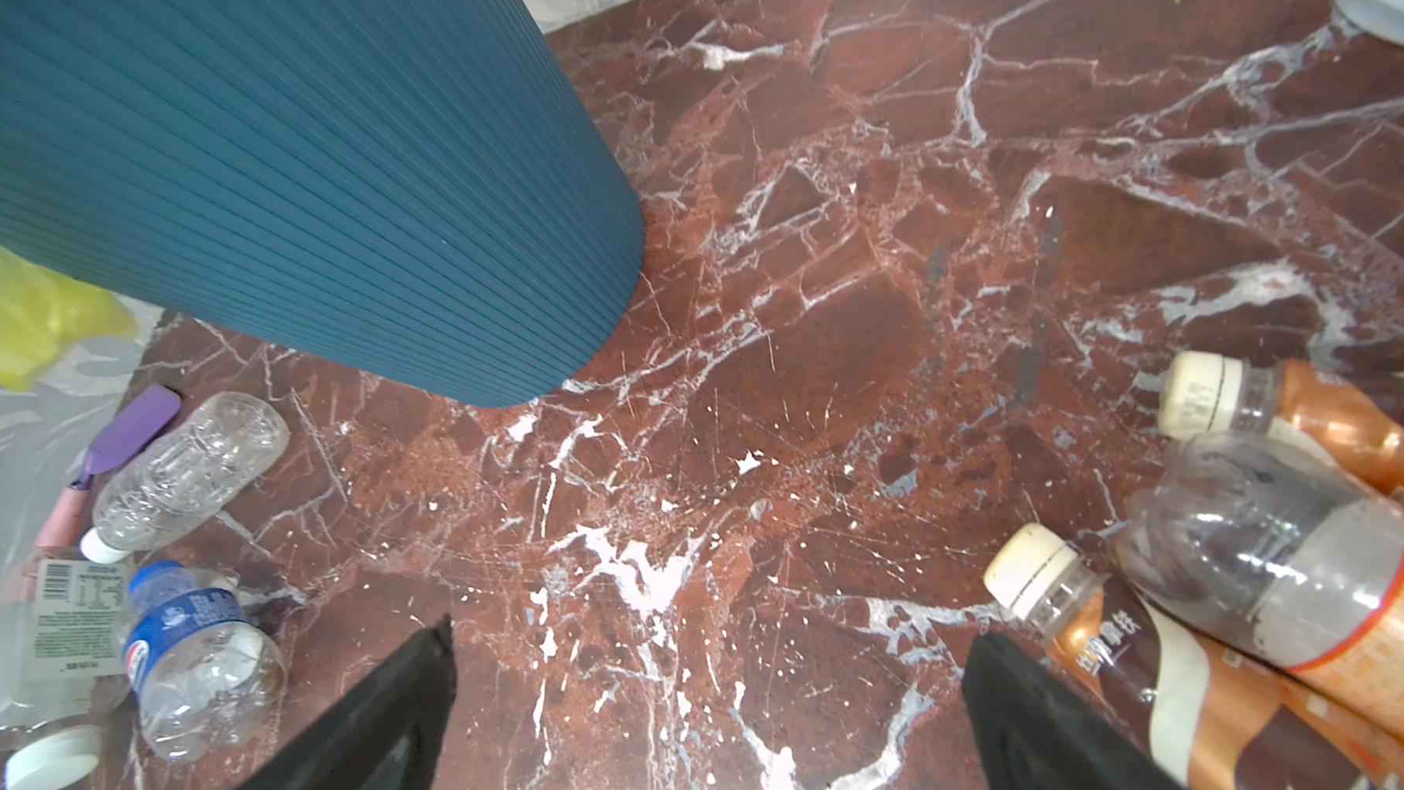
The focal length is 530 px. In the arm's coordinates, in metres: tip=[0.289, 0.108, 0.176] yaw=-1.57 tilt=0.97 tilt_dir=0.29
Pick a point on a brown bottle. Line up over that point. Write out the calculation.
Brown bottle: pixel (1270, 751)
Spot straight below the gripper: (848, 637)
Offset right in the picture ≈ 0.118 m
Offset up in the picture ≈ -0.023 m
Picture right, in the arm's axes = (cos(yaw), sin(yaw)) = (cos(-1.57), sin(-1.57)) = (0.001, -1.000)
Picture up, in the arm's axes = (-sin(yaw), cos(yaw)) = (1.000, 0.001)
Move = offset right × picture right + offset up × picture up = 0.118 × (0.001, -1.000) + (-0.023) × (1.000, 0.001) = (-0.023, -0.118) m
Goal = tip + move = (0.289, 0.108) + (-0.023, -0.118) = (0.266, -0.010) m
Length of the move = √((-0.023)² + (-0.118)²) = 0.120 m
Lined up to begin with (within 0.02 m)? 0.120 ≥ 0.02, so no
